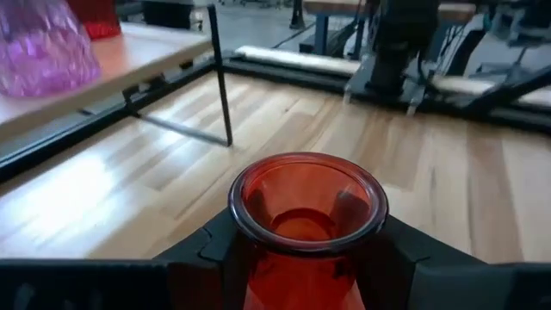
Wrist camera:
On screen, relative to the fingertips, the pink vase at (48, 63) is higher.
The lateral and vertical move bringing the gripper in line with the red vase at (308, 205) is 1 millimeter right and 7 millimeters up.
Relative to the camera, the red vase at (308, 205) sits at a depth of 96 millimeters.
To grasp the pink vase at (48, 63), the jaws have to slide left.
